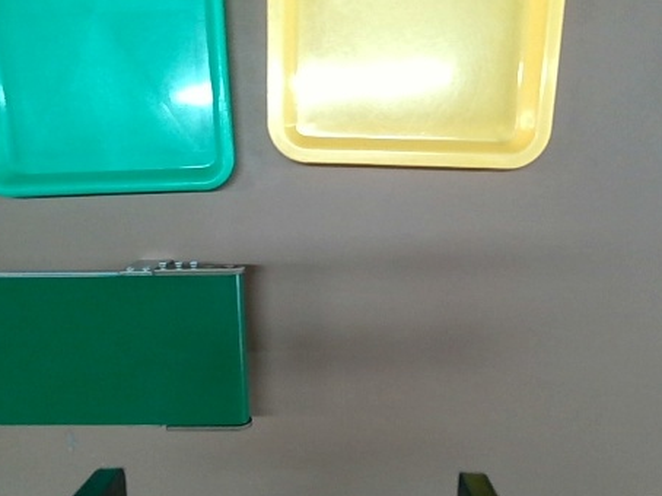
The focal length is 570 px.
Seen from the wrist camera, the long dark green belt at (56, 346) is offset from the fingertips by 24.9 centimetres to the left.
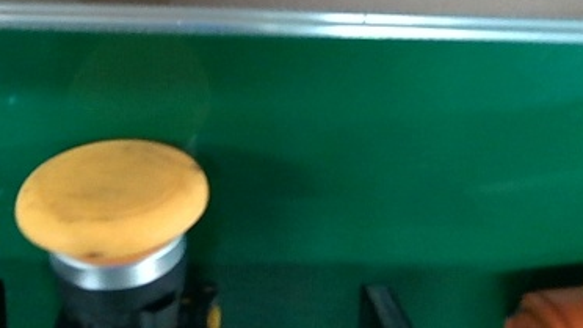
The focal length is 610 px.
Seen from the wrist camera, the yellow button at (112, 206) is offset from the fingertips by 1.5 centimetres to the left.
